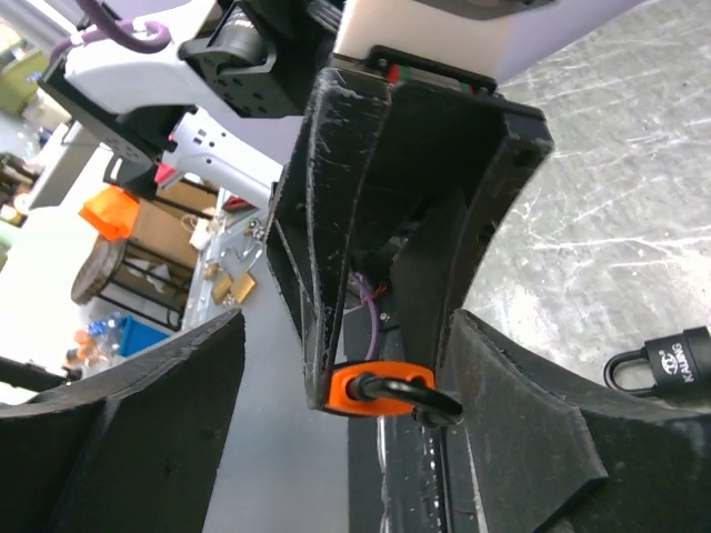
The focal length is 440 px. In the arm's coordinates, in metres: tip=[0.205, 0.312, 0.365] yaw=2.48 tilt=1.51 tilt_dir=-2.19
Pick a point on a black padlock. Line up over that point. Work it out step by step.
Black padlock: at (680, 358)
Where the gripper would land: (420, 362)
Gap right in the image ~ 0.092 m
Gap up in the image ~ 0.074 m
Image right, in the arm's axes = (cos(yaw), sin(yaw)) = (cos(2.48), sin(2.48)) = (-0.789, 0.614)
Image up, in the arm's axes = (-sin(yaw), cos(yaw)) = (-0.614, -0.789)
Move = gap right * image right + gap up * image up = 0.092 * (-0.789, 0.614) + 0.074 * (-0.614, -0.789) = (-0.118, -0.002) m
New position = tip + move = (0.205, 0.312) + (-0.118, -0.002) = (0.087, 0.310) m
Distance to move = sqrt((-0.118)**2 + (-0.002)**2) = 0.118 m
Lined up before the move (within 0.02 m)? 0.118 >= 0.02, so no
